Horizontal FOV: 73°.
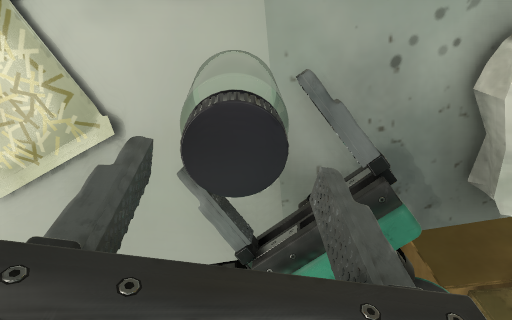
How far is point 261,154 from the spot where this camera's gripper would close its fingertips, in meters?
0.025

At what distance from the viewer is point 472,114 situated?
308 millimetres

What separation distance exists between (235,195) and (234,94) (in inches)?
2.22

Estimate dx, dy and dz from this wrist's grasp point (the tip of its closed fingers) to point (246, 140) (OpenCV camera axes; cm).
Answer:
(0.5, -1.5, 1.5)

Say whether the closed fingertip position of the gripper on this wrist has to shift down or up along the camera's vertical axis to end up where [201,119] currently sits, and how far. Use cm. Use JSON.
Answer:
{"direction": "up", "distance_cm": 2.6}

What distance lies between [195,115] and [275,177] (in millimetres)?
55

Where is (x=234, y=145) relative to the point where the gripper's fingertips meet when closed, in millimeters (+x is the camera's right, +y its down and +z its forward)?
(-2, -13, 16)

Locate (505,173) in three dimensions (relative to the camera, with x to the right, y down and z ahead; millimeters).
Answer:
(206, 11, 284)

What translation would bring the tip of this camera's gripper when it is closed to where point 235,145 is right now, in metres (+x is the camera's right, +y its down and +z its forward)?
(-0.001, -0.013, 0.016)

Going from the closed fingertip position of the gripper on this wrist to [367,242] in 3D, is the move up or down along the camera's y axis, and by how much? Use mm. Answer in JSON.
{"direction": "down", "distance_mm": 23}

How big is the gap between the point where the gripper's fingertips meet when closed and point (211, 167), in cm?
2.6

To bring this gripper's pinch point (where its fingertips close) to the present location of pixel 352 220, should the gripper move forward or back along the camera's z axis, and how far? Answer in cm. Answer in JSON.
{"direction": "back", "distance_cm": 3.5}

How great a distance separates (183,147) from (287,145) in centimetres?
5.5

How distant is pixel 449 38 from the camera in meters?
0.276

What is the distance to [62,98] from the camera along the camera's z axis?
272mm

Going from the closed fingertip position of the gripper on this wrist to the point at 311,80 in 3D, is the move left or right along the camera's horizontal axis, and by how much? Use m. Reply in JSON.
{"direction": "right", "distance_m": 0.045}

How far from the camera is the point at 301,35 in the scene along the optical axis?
0.881 feet

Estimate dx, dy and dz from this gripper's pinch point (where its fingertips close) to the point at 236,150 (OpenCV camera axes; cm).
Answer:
(-0.1, -1.0, 1.8)

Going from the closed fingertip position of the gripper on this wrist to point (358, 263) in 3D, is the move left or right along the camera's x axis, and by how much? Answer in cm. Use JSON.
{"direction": "right", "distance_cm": 4.3}

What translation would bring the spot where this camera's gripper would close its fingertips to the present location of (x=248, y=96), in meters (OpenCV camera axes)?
(0.006, -0.039, 0.017)
